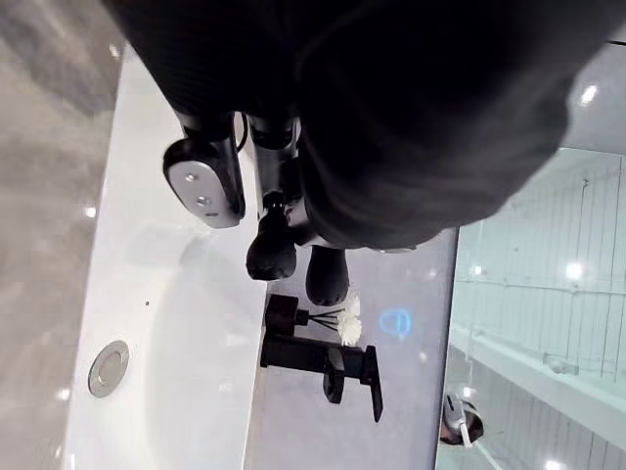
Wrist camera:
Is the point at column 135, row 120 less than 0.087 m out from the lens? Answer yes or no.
No
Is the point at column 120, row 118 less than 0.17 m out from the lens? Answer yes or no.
Yes
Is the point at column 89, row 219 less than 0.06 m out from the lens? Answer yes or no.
No
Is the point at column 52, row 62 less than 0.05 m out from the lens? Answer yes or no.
No
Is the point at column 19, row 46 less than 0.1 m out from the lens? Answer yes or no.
Yes
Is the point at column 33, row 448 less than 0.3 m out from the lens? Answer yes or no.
Yes
